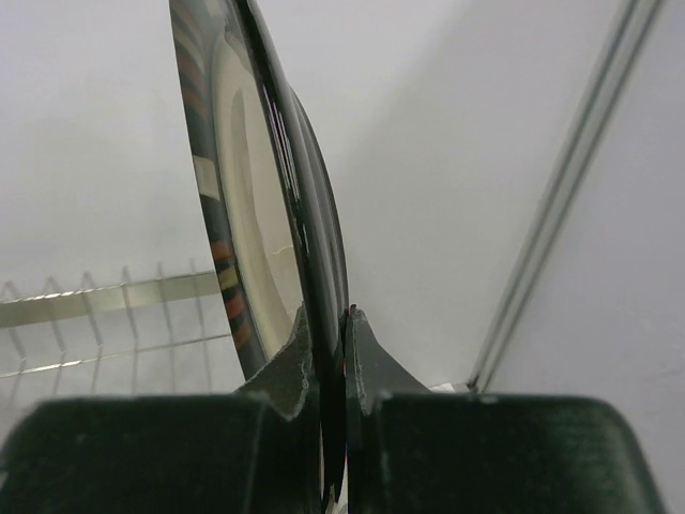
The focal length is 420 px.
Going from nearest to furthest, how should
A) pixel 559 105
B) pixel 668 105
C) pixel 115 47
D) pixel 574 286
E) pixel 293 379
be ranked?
pixel 293 379 → pixel 115 47 → pixel 668 105 → pixel 559 105 → pixel 574 286

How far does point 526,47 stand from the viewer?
0.418 metres

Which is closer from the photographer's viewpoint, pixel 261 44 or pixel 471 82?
pixel 261 44

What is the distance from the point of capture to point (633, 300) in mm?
485

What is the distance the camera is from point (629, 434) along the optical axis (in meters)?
0.034

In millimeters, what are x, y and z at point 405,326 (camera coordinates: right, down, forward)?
(96, 101, 624)

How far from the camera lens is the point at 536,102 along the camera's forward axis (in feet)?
1.513

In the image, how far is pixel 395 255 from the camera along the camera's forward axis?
0.529m

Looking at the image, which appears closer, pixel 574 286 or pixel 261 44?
pixel 261 44

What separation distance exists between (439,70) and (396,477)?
16.92 inches

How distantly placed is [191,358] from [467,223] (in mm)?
386

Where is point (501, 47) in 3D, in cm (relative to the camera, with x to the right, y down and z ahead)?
(15.9, -20.8, 40.9)

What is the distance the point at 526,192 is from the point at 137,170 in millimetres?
452

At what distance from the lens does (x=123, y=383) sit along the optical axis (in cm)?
50.1

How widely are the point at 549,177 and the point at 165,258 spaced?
471 millimetres

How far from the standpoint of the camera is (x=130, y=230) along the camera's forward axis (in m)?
0.383

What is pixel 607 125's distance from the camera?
479 millimetres

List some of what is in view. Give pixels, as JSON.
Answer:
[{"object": "black-checked plate", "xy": [268, 214]}]
